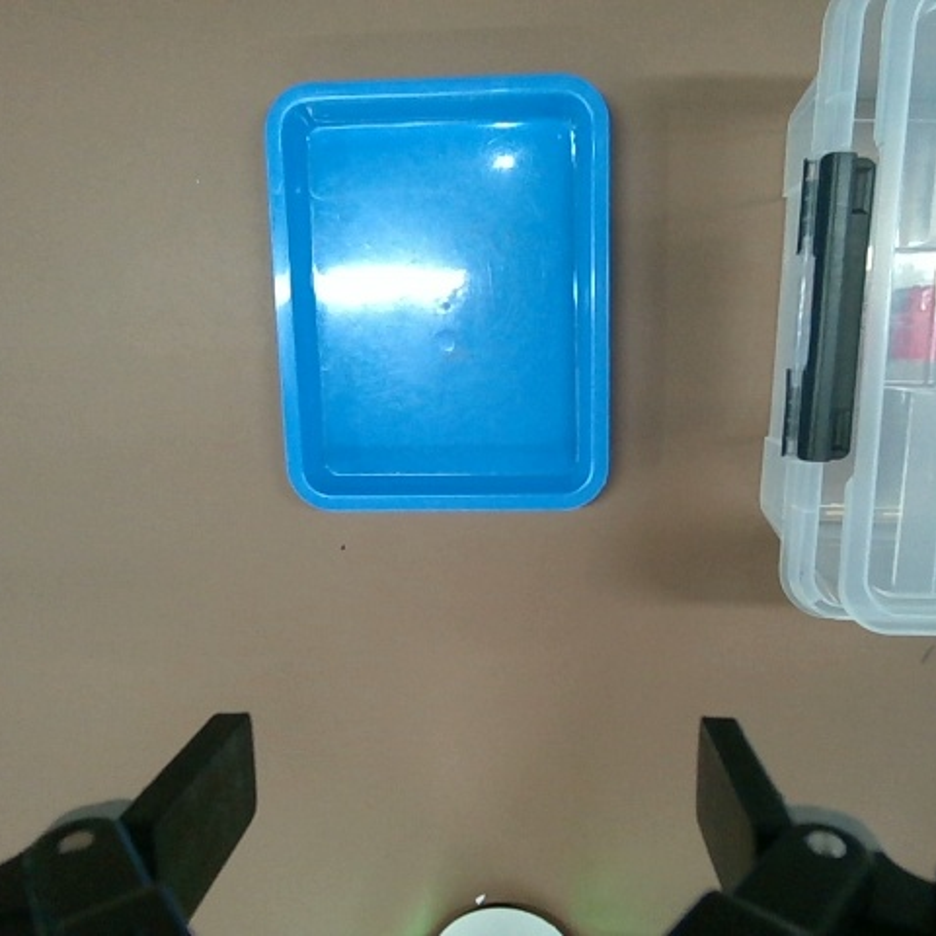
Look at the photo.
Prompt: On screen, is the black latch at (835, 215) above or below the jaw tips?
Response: Above

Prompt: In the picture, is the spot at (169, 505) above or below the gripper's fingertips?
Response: Above

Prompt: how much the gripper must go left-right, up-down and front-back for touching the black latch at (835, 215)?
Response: Right by 19.1 cm, up by 18.9 cm and forward by 29.0 cm

